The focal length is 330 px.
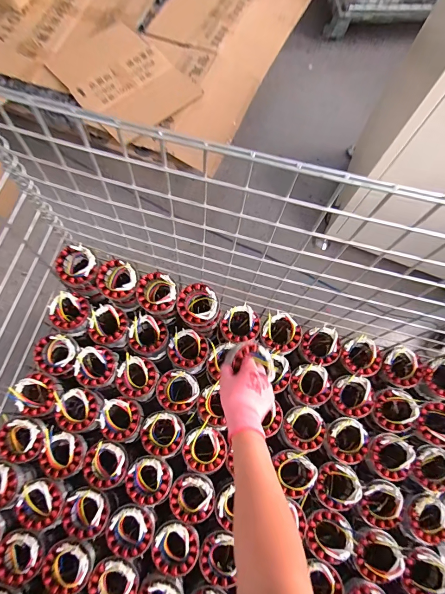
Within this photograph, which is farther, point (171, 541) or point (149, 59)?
point (149, 59)

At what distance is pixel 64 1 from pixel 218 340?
1386 mm

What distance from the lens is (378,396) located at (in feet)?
2.30

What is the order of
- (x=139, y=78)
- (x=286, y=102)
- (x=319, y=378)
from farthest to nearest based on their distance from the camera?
(x=286, y=102)
(x=139, y=78)
(x=319, y=378)

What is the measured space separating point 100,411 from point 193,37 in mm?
1274

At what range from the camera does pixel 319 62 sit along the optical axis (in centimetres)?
159.9

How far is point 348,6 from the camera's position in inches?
58.74

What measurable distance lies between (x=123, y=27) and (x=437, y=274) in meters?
1.35

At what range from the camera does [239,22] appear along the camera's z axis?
1.28m

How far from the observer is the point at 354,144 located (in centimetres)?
140.1

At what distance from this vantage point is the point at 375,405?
2.278 feet

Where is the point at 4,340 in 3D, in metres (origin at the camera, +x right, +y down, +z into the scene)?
(-0.392, 0.082, 0.561)

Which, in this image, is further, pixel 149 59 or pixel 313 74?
pixel 313 74

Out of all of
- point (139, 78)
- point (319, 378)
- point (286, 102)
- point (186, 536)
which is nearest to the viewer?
point (186, 536)

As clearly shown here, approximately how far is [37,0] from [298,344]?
1496mm

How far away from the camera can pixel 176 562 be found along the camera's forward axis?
55.6 cm

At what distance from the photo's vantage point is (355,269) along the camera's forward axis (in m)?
0.52

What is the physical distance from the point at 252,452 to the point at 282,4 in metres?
1.66

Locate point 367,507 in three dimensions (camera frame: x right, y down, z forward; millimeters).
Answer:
(281, 414, 625)

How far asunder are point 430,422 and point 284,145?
115.1cm

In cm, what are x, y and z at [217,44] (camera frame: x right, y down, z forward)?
(-2.5, -85.1, 122.7)

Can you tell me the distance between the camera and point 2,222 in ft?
1.64

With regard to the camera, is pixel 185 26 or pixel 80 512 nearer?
pixel 80 512
